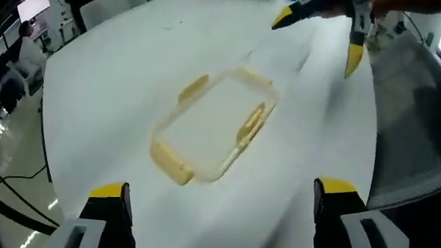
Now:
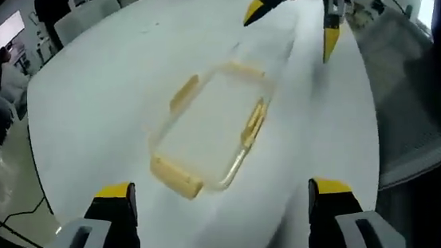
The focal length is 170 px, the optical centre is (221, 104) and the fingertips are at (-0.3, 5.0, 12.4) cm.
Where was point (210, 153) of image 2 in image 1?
[207, 147]
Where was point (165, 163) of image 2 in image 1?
[163, 149]
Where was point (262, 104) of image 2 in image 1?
[263, 108]
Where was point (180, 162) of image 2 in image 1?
[178, 150]
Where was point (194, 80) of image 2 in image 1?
[205, 80]
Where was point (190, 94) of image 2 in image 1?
[198, 91]
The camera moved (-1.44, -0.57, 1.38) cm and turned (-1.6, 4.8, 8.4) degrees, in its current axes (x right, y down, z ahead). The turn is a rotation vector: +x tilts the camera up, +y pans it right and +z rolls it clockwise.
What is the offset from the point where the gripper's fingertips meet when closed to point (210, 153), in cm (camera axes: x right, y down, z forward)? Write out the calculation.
In image 1: (207, 147)
Lens distortion: small
With the camera's turn undone = (207, 147) rotated by (1.6, -4.8, -8.4) degrees = (199, 145)
Shift in x = 199 - 210 = -11 px
Pixels from centre = 199 - 221 = -22 px
Depth = (focal length · move right - pixels from centre · move ahead) / shift = (170 · (-1.44) - (-22) · 1.38) / (-11) = (-244.8 - (-30.36)) / (-11) = -214.44 / (-11) = 19.5 cm
Right of the camera ≈ -1.3 cm
Down from the camera ≈ 5.8 cm
Offset = (right, down, depth) - fingertips = (-1.3, 5.8, 19.5) - (-0.3, 5.0, 12.4) = (-1.0, 0.8, 7.1) cm
Is that point where the fingertips would close? no
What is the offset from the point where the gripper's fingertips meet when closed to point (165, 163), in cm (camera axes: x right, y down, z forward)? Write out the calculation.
In image 1: (163, 149)
Lens distortion: too large to triangulate
Estimated depth ≈ 17.5 cm
Right of the camera ≈ -6.3 cm
Down from the camera ≈ 6.7 cm
Offset = (right, down, depth) - fingertips = (-6.3, 6.7, 17.5) - (-0.3, 5.0, 12.4) = (-6.0, 1.7, 5.1) cm
Is that point where the fingertips would close? no
